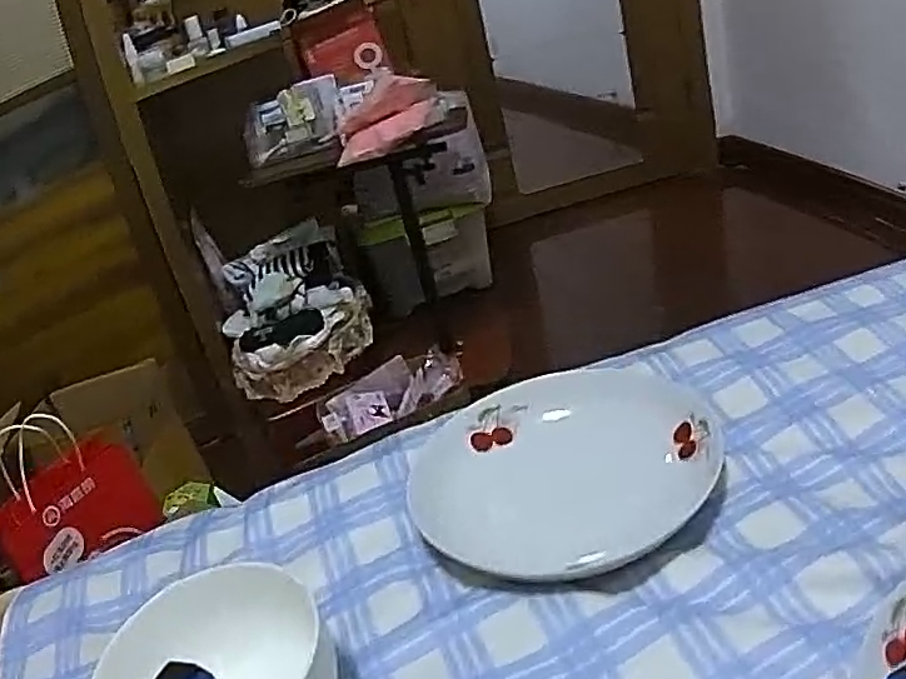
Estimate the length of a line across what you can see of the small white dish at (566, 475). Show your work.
Real size ≈ 18.6 cm
Opposite edges: (408, 493), (722, 458)
Size in pixels = √((722 - 408)² + (493 - 458)²) = 316 px
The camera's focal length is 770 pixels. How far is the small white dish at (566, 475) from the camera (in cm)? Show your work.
Distance from the camera = focal length · real size / size in pixels = 770 · 18.6 / 316 = 45.3 cm
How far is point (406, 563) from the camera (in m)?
0.433
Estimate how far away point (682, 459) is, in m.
0.458
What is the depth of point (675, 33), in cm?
196.6
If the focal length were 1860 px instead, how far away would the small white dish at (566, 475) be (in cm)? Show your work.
Distance from the camera = focal length · real size / size in pixels = 1860 · 18.6 / 316 = 109.5 cm
